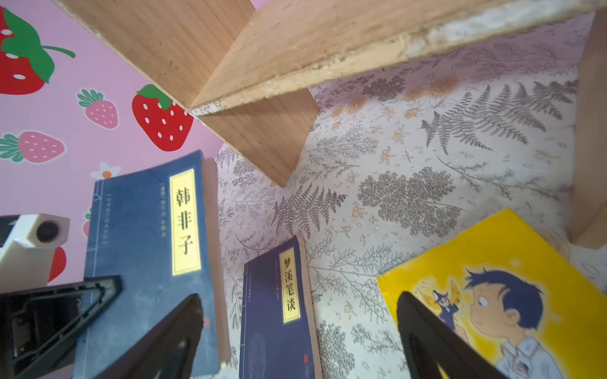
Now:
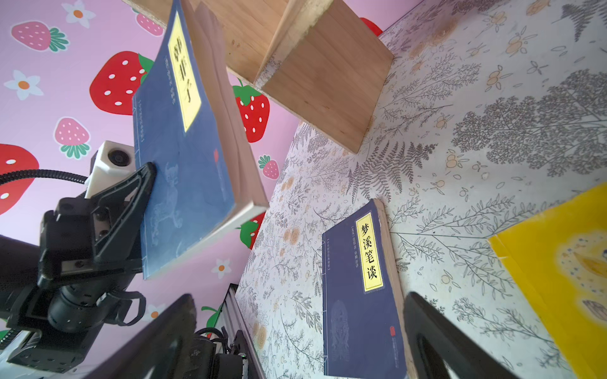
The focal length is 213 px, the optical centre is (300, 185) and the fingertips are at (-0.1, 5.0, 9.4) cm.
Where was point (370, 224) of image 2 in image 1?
[293, 258]
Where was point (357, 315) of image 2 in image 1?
[275, 346]
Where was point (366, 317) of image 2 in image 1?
[283, 348]
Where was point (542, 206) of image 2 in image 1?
[406, 255]
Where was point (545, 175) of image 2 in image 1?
[408, 233]
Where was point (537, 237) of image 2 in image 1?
[402, 279]
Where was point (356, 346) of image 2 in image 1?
[273, 376]
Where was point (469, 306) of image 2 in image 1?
[361, 330]
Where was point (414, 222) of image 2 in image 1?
[327, 259]
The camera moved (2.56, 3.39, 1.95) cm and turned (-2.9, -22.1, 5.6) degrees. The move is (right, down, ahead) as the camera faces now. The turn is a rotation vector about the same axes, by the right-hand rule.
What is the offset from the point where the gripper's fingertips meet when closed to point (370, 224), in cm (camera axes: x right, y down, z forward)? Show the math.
Match in image 1: (293, 258)
Lens distortion: small, but non-square pixels can throw off triangulation
Estimated depth ≈ 28.7 cm
Right of the camera ≈ 9.5 cm
Down from the camera ≈ 4.9 cm
From the fingertips = (right, down, depth) - fingertips = (9.5, 4.9, 28.7) - (-0.1, 5.0, 9.4) = (9.6, -0.1, 19.3) cm
If I closed now, would that point be between the fingertips? no
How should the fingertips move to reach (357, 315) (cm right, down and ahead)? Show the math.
Match in image 1: (275, 346)
Lens distortion: small, but non-square pixels can throw off triangulation
Estimated depth ≈ 25.7 cm
Right of the camera ≈ 7.0 cm
Down from the camera ≈ 14.7 cm
From the fingertips = (right, down, depth) - fingertips = (7.0, 14.7, 25.7) - (-0.1, 5.0, 9.4) = (7.1, 9.7, 16.3) cm
If I closed now, would that point be between the fingertips? no
